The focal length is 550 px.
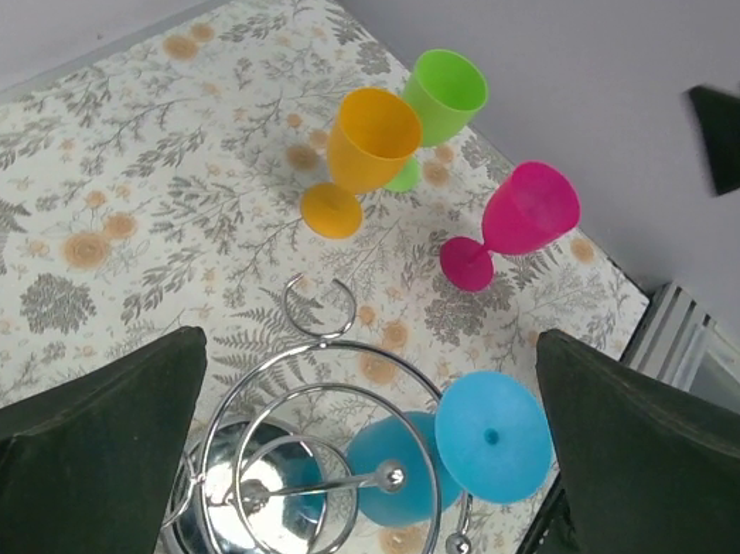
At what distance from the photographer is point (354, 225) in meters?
0.66

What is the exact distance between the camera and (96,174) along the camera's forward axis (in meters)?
0.57

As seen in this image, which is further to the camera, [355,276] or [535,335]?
[535,335]

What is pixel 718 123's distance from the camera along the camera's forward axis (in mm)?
361

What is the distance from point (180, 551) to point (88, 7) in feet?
1.81

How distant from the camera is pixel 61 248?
53.0 cm

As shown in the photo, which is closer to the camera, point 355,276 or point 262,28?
point 355,276

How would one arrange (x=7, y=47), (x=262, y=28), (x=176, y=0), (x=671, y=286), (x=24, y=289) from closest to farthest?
1. (x=24, y=289)
2. (x=7, y=47)
3. (x=176, y=0)
4. (x=262, y=28)
5. (x=671, y=286)

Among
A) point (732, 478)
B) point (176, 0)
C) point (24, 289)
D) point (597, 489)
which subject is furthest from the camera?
point (176, 0)

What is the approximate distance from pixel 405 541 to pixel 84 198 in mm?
466

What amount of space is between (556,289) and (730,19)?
0.36 metres

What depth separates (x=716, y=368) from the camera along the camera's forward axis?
77.4 centimetres

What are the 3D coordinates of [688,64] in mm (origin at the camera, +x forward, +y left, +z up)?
(618, -368, 246)

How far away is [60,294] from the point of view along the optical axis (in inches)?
20.23

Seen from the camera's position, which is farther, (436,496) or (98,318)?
(98,318)

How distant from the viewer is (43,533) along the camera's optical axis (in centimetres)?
8.0

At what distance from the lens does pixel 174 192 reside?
59.4 centimetres

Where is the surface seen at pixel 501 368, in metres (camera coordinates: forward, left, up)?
(0.650, -0.156, -0.108)

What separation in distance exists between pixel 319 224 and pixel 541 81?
37.5cm

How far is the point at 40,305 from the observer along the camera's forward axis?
0.50m

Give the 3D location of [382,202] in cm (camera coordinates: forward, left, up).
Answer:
(68.5, -1.6, 9.3)

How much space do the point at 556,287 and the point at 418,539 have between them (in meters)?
0.37

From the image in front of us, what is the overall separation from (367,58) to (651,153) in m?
0.41
